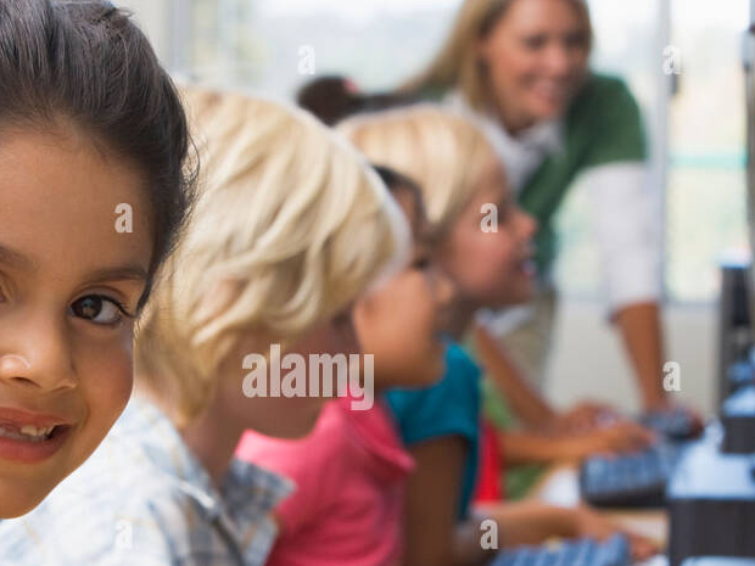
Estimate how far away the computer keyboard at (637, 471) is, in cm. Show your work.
Endpoints: (578, 472), (682, 450)
Physical size ≈ 16.0 cm
Size in the image = √((682 − 578)² + (472 − 450)²) = 106 px
Focal length ≈ 1700 px
Depth = focal length × physical size ÷ size in the image = 1700 × 16.0 ÷ 106 = 256.6 cm
